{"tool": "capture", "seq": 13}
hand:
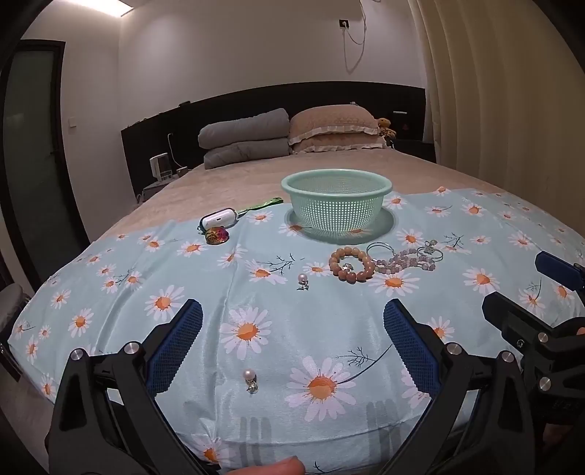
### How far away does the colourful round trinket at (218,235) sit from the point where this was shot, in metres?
0.408

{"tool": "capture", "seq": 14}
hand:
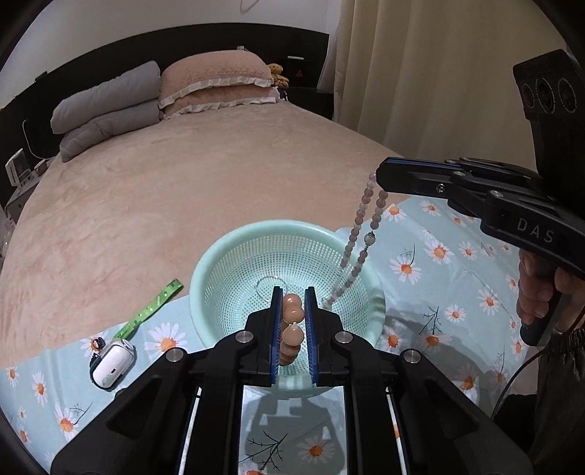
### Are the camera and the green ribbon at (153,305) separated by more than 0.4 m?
nope

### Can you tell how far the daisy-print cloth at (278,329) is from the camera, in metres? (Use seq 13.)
0.218

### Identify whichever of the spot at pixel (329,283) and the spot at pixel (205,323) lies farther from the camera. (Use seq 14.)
spot at pixel (329,283)

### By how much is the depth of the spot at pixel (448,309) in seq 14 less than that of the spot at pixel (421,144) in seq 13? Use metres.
1.264

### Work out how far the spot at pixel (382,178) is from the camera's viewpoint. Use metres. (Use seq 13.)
0.416

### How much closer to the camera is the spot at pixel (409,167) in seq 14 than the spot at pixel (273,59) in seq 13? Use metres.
1.408

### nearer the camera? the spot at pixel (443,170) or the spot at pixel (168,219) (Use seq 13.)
spot at pixel (168,219)

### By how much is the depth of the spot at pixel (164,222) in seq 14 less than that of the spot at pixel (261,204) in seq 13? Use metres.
0.150

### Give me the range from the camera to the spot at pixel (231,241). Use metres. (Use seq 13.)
0.406

